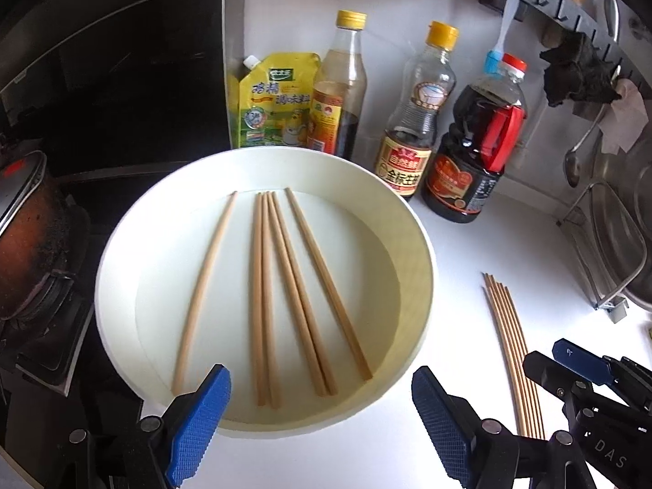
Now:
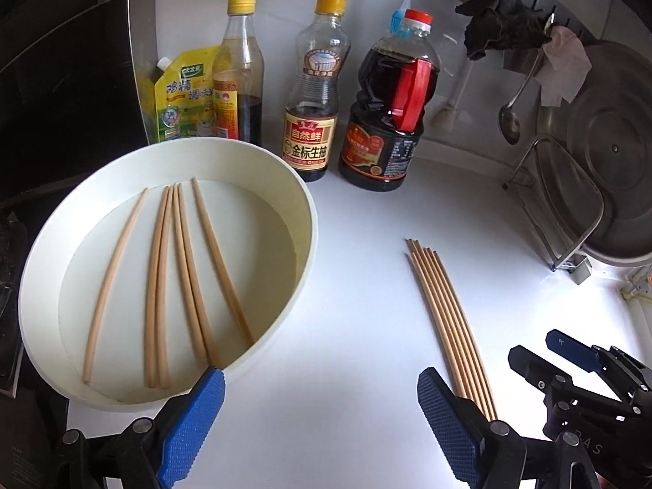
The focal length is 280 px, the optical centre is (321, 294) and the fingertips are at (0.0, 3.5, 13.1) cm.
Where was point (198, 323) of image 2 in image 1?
[311, 342]
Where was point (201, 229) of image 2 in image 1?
[304, 243]
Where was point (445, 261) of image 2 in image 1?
[513, 297]
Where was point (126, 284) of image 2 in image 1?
[223, 291]
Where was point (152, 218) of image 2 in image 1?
[246, 224]
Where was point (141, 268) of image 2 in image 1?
[240, 276]
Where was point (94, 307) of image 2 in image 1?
[186, 311]
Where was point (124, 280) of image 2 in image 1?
[219, 286]
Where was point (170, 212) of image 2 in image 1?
[268, 220]
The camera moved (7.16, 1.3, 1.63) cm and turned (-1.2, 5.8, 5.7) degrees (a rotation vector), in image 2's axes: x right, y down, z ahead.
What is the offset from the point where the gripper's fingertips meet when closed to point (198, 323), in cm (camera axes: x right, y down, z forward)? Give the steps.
Same point in image 1: (311, 342)
Lens distortion: too large to triangulate
Depth by eye ≈ 21.1 cm
Right of the camera ≈ -10.0 cm
Down from the camera ≈ 2.3 cm
From the fingertips = (right, down, depth) - fingertips = (-10.0, 2.3, 21.1) - (0.0, 3.5, 13.1) = (-10.0, -1.2, 8.0) cm
Between the fingers? no
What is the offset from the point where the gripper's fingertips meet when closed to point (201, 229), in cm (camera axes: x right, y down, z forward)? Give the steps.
Same point in image 1: (304, 243)
Lens distortion: too large to triangulate
Depth by eye ≈ 26.3 cm
Right of the camera ≈ -12.3 cm
Down from the camera ≈ -6.6 cm
From the fingertips = (right, down, depth) - fingertips = (-12.3, -6.6, 26.3) - (0.0, 3.5, 13.1) = (-12.3, -10.1, 13.2) cm
Between the fingers? no
